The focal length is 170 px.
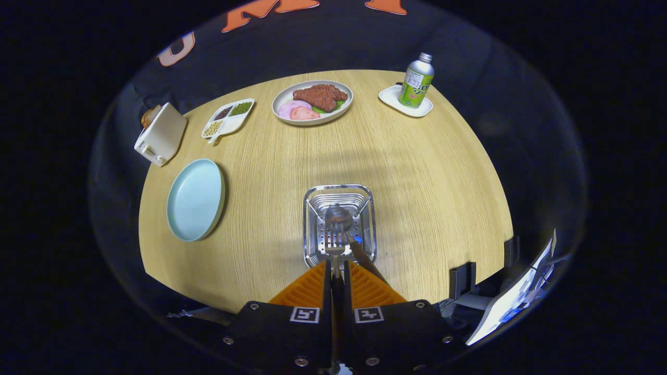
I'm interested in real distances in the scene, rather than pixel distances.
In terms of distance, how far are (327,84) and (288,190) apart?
355 mm

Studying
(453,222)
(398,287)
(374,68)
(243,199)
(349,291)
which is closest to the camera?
(349,291)

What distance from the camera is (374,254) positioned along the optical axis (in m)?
0.249

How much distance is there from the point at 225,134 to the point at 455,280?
2.057 feet

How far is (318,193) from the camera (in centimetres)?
28.7

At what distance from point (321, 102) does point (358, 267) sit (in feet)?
1.263

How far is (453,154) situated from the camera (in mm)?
310

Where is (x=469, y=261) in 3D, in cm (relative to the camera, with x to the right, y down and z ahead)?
(25.6, 15.0, 23.4)

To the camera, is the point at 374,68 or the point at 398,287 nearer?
the point at 398,287

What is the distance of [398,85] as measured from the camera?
1.323 feet

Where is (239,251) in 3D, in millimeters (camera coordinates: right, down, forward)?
(-181, 120, 259)

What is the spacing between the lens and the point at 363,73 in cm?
45.0

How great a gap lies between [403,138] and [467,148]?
0.179 m

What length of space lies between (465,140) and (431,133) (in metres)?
0.106

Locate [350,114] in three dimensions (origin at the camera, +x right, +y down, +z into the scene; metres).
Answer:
(0.028, -0.210, 0.354)

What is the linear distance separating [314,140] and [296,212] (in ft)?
0.555

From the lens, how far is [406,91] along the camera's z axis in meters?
0.323

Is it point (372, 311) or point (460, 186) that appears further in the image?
point (460, 186)

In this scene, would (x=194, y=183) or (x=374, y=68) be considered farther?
(x=374, y=68)

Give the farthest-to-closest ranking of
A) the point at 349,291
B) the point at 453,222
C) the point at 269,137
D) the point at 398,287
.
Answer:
1. the point at 269,137
2. the point at 453,222
3. the point at 398,287
4. the point at 349,291

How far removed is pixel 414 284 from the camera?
0.755 feet

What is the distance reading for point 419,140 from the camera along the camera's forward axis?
1.062ft

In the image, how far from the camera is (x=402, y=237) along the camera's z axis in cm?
26.0
